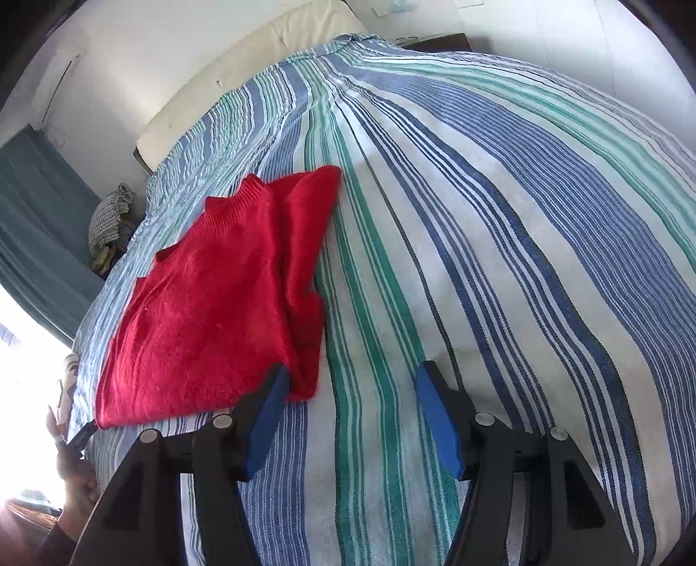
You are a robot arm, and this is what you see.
Measured from the camera, the spot at (329, 403) is 11 centimeters away.
Comparing the spot at (320, 416) with the sweater at (217, 300), the object at greater depth is the sweater at (217, 300).
The real-world distance between the sweater at (217, 300) and the spot at (510, 224) is approximately 18 centimeters.
The scene depth at the bedspread at (500, 227) is 11 centimeters.
Between the spot at (481, 263) and the spot at (481, 407), the one more in the foreground is the spot at (481, 407).
